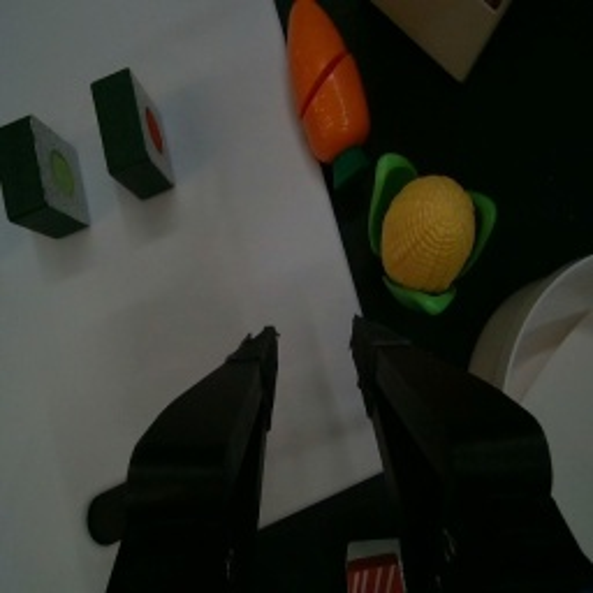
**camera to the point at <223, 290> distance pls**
Maybe 22.2 centimeters.

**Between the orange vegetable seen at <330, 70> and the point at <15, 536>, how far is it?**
My estimate is 27.1 centimeters.

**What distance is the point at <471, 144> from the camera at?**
The camera is 22.4 centimeters from the point at <471, 144>.

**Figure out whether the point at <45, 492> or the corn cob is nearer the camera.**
the corn cob

